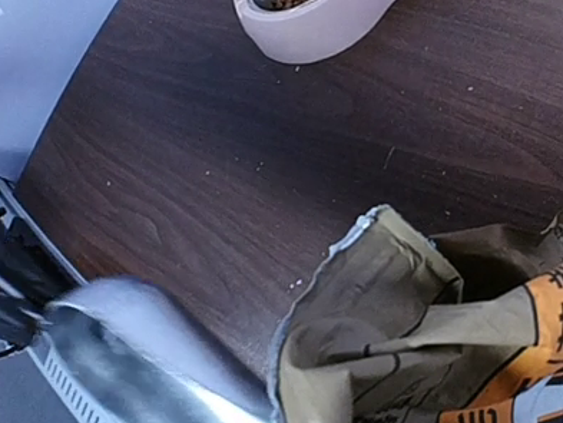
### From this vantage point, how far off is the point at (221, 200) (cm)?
43.4 centimeters

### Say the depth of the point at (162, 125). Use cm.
50.2 centimeters

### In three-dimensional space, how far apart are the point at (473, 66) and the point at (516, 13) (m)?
0.062 meters

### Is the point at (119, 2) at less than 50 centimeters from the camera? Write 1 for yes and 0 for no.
0

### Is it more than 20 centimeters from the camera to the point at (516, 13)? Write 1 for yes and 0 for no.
1

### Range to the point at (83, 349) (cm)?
15.3 centimeters

